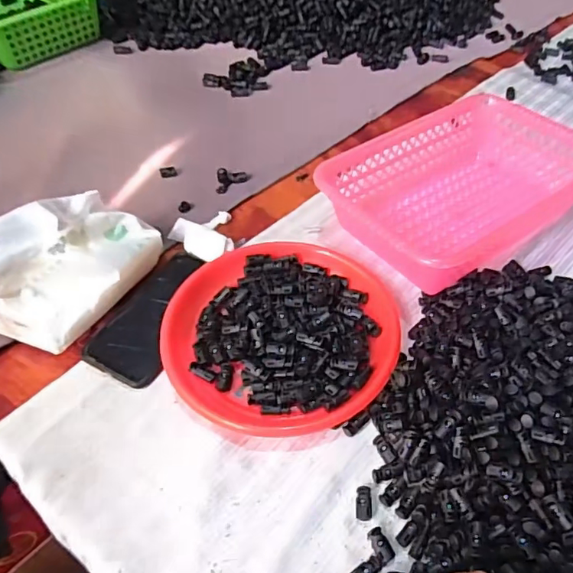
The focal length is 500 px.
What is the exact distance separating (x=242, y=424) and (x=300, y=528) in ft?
0.352

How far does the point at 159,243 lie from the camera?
58.7 centimetres

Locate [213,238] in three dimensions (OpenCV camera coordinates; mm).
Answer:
(-79, -50, 597)

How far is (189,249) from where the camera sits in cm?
59.2

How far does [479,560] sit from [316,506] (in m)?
0.138

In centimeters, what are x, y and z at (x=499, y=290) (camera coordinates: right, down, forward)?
(22.2, 0.5, 49.8)

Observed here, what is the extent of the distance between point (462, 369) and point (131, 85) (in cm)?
66.8

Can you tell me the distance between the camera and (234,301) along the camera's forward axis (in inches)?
21.00

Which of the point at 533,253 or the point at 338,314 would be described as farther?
the point at 533,253

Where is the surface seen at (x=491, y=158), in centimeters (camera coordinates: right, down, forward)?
(28.1, -17.1, 67.7)

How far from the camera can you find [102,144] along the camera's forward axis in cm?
74.9

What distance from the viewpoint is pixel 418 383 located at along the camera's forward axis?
444 mm

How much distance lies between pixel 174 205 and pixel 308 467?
37.5 centimetres

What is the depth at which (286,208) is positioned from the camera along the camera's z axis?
660 mm

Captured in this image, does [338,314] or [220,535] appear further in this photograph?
[338,314]

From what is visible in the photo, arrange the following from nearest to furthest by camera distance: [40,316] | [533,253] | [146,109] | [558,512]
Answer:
[558,512]
[40,316]
[533,253]
[146,109]

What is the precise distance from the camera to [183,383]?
1.554 feet

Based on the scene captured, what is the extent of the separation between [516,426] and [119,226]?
17.48 inches

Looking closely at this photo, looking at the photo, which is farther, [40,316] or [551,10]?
[551,10]

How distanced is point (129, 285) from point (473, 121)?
482 millimetres

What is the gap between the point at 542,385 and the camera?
395mm

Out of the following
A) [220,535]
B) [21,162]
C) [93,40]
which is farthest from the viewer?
[93,40]

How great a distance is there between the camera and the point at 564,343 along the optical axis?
416 millimetres
